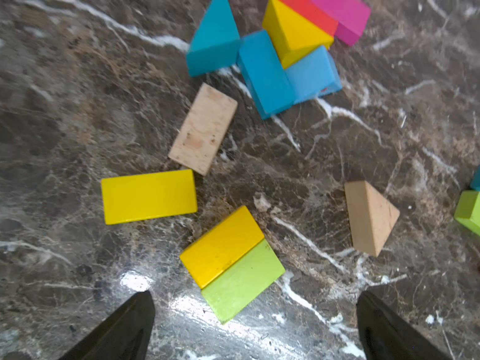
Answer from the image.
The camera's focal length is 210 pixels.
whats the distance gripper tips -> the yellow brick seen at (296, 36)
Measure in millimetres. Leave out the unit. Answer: 172
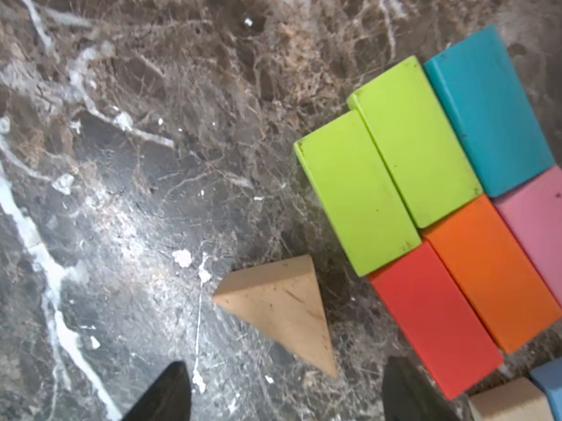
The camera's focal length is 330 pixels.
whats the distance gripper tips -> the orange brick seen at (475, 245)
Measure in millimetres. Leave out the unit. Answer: 92
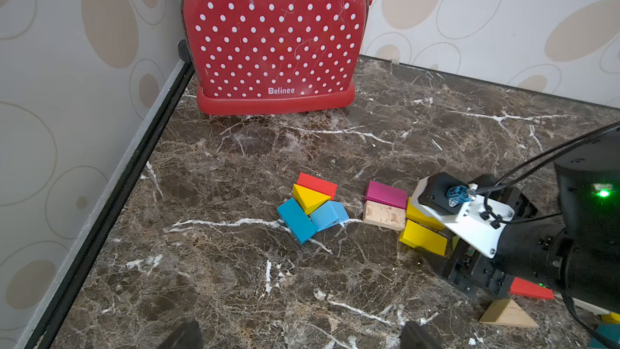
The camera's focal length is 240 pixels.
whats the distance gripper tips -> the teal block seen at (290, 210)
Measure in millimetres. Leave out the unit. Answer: 255
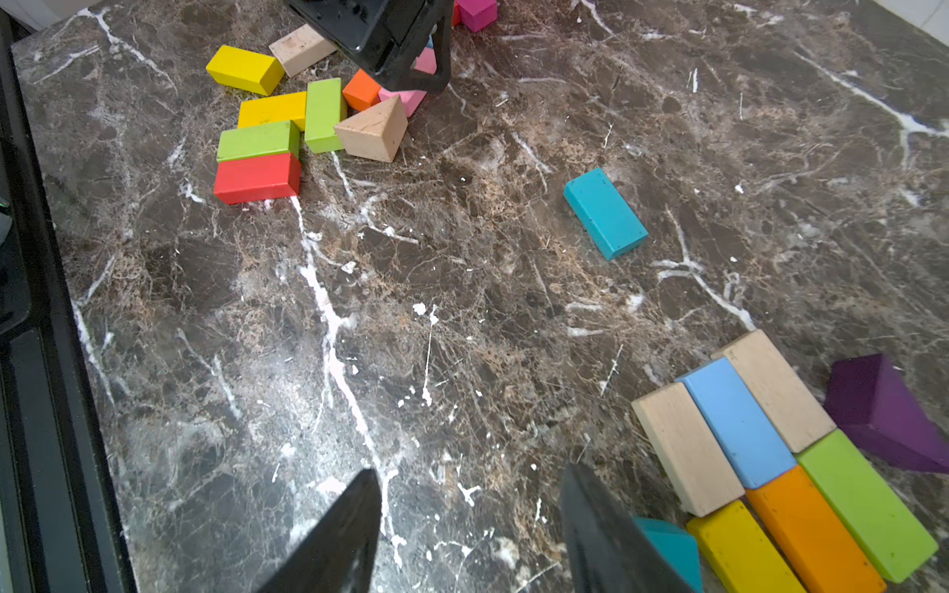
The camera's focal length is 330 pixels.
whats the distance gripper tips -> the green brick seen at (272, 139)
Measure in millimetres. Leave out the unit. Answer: 295
